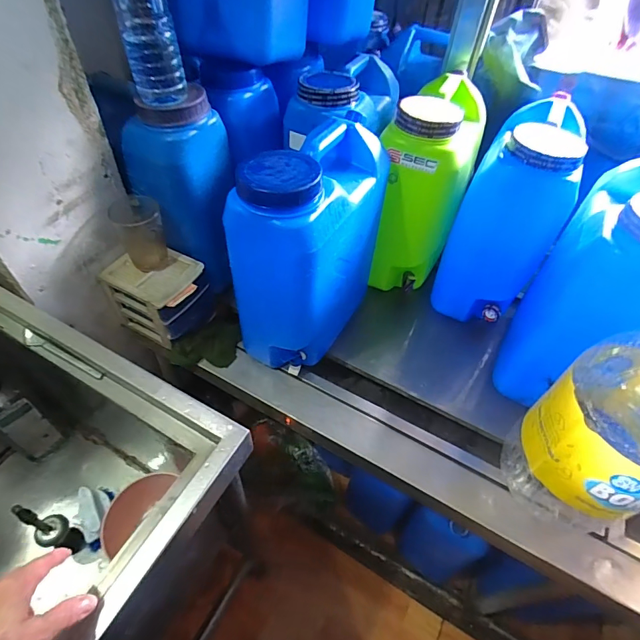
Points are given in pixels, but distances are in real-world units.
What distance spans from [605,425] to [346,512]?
101.2 centimetres

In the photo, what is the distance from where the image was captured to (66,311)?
81.1cm

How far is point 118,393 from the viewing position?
584mm

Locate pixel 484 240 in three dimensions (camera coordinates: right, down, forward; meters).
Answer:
(0.327, -0.159, 0.816)

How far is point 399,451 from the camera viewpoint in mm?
804

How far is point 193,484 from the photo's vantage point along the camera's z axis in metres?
0.47

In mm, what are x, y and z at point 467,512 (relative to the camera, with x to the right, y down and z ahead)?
(283, 368, 786)

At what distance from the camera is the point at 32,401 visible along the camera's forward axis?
832 millimetres

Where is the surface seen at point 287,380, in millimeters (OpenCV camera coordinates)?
(-68, 126, 863)

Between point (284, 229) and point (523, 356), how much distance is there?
508 millimetres

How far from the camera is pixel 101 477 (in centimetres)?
88.8

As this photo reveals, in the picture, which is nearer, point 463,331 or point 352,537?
point 463,331

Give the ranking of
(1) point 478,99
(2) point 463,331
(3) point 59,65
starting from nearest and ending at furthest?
(3) point 59,65
(1) point 478,99
(2) point 463,331

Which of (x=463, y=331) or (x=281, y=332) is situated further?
(x=463, y=331)

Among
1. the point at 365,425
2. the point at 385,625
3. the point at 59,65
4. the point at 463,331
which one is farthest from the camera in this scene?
the point at 385,625

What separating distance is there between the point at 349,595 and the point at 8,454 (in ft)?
3.15

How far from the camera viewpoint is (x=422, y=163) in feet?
2.50

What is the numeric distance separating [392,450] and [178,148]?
68.6 cm

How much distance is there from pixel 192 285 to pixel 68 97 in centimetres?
36.0

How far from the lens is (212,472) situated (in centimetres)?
48.2

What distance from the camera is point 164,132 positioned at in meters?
0.72

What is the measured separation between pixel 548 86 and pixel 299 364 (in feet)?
2.84

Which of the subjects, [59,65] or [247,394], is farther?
[247,394]
